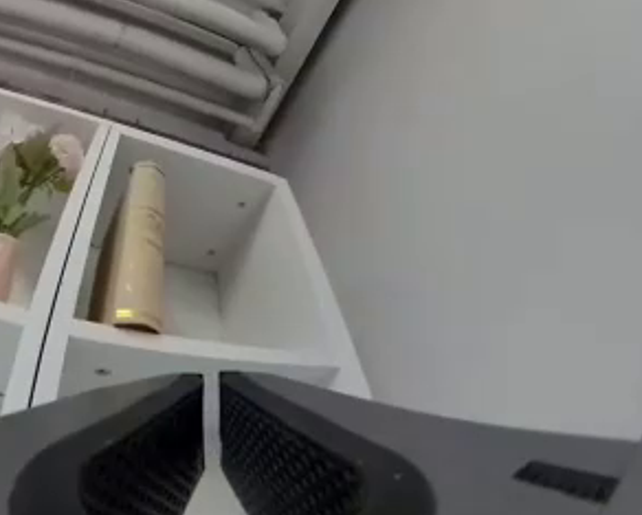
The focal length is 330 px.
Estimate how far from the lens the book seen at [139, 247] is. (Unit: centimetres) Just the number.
27.5
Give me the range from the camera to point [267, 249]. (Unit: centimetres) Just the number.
52.3
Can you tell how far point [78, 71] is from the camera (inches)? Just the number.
29.7
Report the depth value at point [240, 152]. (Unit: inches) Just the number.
50.0
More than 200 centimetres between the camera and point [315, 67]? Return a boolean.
false
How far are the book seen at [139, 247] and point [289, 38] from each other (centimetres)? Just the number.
115.7
